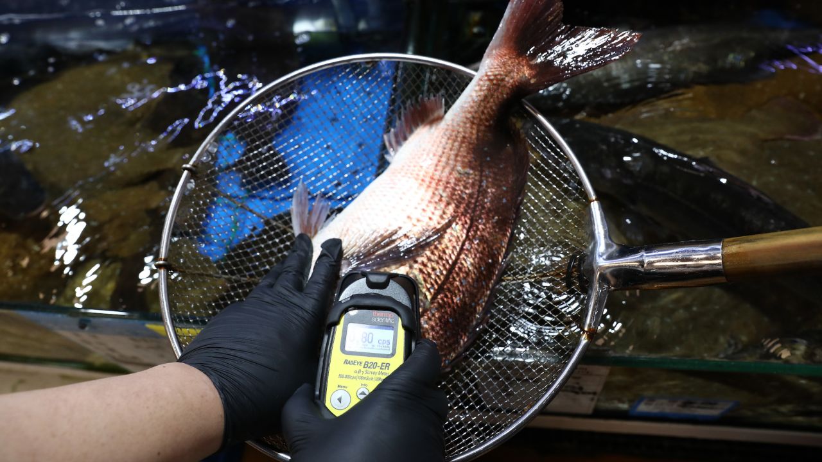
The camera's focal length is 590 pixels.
Q1. How much distance separates the camera from the point at <268, 149>? [metres]
A1. 0.605m

Q2. Which sits further from the lens, the point at <380, 96> or the black nitrile glove located at <268, 341>?
A2. the point at <380, 96>

Q3. How much further from the camera does the point at <747, 199> appear to be than the black meter housing located at <365, 337>? [metres]
A3. 0.187m

Q4. If I'm looking through this camera, how far away is the point at <766, 299>? [metres]
A4. 0.553m

Q5. how far apart the black nitrile glove located at <268, 341> and the black meter housing located at <365, 337>
[metres]
A5. 0.078m

Q6. Determine the distance from the point at <380, 96> to the point at <268, 149>. [metres]
A6. 0.129m

